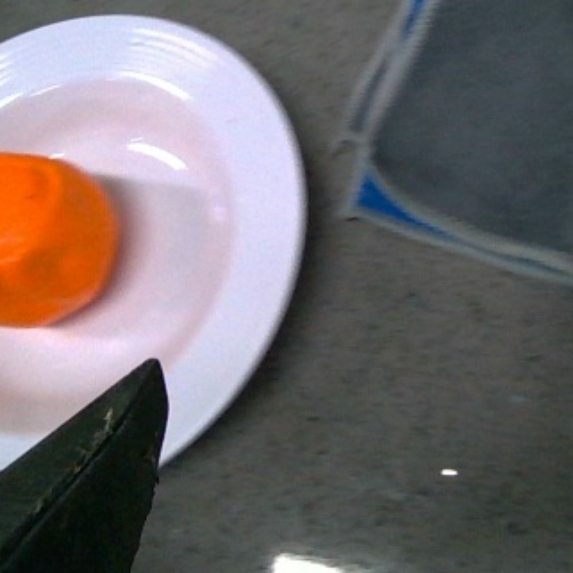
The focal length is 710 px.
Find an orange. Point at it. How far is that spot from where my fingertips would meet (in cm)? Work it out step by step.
Where the fingertips would meet: pixel (444, 379), depth ≈ 10.0 cm
Orange: pixel (16, 238), depth ≈ 27.1 cm
Forward = object depth − fingertip depth = 27.1 − 10.0 = 17.1 cm
Right of the fingertips ≈ -15.0 cm
Down from the fingertips ≈ -1.5 cm
Total distance = √(forward² + right² + down²) = √(17.1² + (-15.0)² + (-1.5)²) = 22.8 cm
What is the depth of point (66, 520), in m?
0.073
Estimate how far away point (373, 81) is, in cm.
33.9
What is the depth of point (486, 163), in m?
0.304
